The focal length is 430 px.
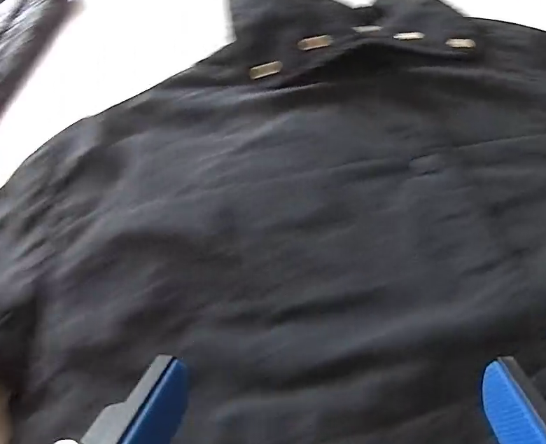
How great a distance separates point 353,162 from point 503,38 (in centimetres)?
21.1

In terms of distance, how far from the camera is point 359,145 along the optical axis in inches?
11.73

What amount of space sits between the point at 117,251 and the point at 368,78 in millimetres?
225

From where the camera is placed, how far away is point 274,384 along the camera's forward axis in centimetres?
21.3

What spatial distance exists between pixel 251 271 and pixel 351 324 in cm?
6.6

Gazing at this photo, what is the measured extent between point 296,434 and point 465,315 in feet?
0.378

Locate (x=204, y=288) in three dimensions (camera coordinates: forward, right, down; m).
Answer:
(0.247, -0.040, 0.038)

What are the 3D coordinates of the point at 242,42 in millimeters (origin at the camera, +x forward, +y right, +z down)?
(356, -30, -157)

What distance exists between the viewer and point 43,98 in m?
0.439

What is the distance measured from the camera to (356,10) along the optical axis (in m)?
0.353

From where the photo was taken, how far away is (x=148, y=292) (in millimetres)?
244

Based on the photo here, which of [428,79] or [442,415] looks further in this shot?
[428,79]

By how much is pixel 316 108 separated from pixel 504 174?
148mm

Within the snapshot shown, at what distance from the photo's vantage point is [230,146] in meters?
0.309

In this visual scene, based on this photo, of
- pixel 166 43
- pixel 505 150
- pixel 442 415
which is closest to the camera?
pixel 442 415

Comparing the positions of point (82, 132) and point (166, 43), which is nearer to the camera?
point (82, 132)

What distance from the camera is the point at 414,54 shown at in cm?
33.3

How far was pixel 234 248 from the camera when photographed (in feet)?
0.856

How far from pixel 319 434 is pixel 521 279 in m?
0.152

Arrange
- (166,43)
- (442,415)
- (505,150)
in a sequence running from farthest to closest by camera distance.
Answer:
(166,43) → (505,150) → (442,415)

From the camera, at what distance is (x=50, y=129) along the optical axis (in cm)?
40.1

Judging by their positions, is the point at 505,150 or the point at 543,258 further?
the point at 505,150

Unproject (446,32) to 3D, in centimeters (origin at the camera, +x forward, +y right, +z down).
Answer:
(33.9, 15.0, -17.4)
